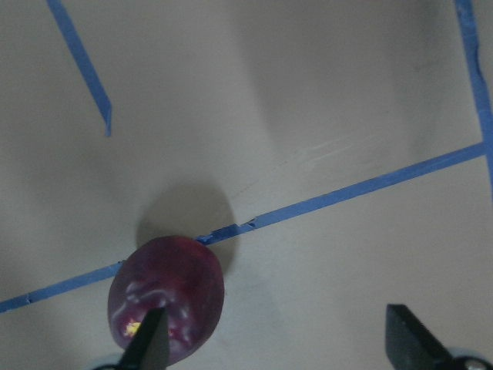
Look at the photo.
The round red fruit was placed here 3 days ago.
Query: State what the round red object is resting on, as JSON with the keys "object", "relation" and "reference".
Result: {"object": "round red object", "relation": "on", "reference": "pale surface with blue lines"}
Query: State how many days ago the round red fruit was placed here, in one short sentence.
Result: The round red fruit was placed here 3 days ago.
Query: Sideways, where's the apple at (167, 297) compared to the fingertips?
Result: Centering the tool tip on the apple at (167, 297) calls for a sideways translation of 6.0 centimetres left.
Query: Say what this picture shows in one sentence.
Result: A dark red, apple-like round fruit sits on a pale surface marked with blue lines, with dark gripper fingers at the bottom edge.
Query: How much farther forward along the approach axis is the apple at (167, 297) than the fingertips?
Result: For the fingertips to be even with the apple at (167, 297), the arm must advance 5.1 centimetres.
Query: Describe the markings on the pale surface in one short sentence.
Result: The pale surface is marked with straight blue lines.
